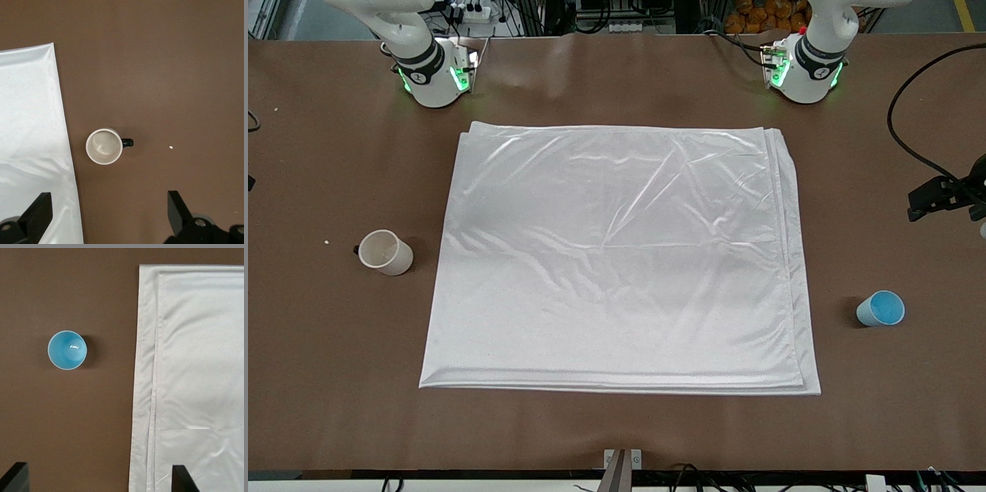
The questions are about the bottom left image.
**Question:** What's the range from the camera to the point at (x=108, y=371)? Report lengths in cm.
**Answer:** about 56.3cm

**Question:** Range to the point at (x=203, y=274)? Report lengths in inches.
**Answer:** about 21.2in

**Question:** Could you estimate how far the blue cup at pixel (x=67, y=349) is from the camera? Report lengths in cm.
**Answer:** about 55.6cm

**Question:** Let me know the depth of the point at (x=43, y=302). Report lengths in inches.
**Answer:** about 21.6in

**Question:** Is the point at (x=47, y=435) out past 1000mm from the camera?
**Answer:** no

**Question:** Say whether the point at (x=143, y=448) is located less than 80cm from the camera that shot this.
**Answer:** yes

